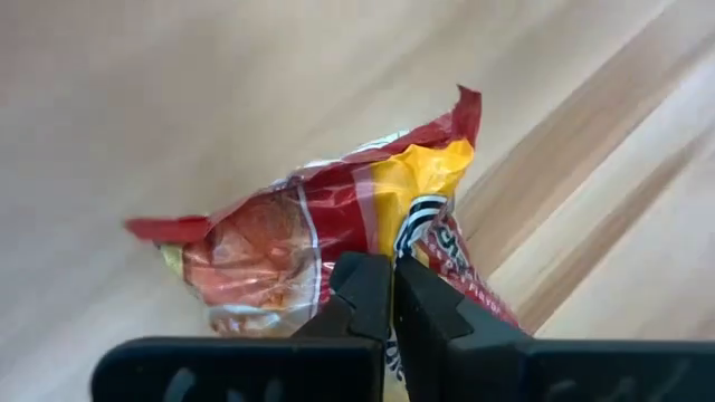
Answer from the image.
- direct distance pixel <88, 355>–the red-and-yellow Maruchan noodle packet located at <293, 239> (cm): 10.0
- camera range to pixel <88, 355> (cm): 13.8
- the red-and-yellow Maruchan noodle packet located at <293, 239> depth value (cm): 11.1
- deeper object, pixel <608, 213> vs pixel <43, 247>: pixel <608, 213>
